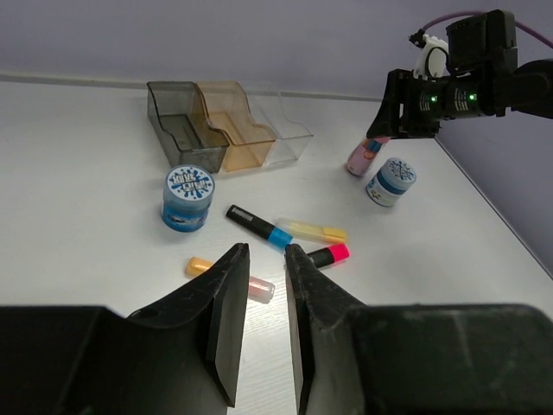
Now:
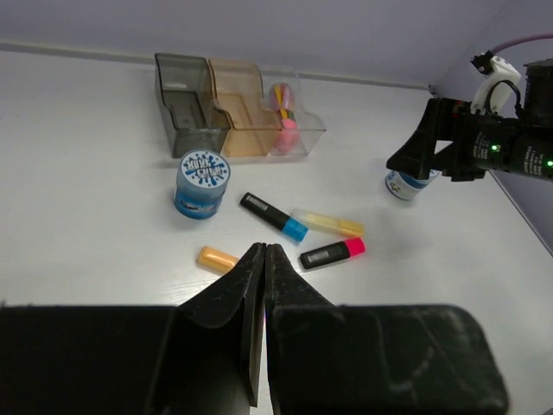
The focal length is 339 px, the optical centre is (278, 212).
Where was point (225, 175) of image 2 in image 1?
[209, 187]
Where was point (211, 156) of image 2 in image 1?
[196, 170]
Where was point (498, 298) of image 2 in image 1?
[481, 296]
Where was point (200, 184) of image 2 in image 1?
[186, 197]
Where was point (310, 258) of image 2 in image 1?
hidden
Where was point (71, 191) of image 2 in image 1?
[62, 210]
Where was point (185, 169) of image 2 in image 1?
[171, 183]
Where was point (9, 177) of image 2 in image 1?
[2, 199]
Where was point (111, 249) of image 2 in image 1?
[101, 264]
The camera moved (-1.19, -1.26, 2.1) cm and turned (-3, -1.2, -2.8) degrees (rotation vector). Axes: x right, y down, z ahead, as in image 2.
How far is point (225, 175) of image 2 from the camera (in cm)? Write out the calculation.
Same point in image 1: (209, 187)
Lens distortion: small
Corrected for the turn = (209, 187) rotated by (3, 1.2, 2.8) degrees = (218, 166)
Disparity in y = 166 - 175 = -9 px, too small to triangulate
Estimated depth ≈ 41.4 cm
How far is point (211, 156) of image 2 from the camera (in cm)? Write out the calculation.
Same point in image 1: (196, 170)
Lens distortion: small
Corrected for the turn = (196, 170) rotated by (3, 1.2, 2.8) degrees = (205, 148)
Disparity in y = 148 - 156 = -8 px, too small to triangulate
Estimated depth ≈ 42.4 cm
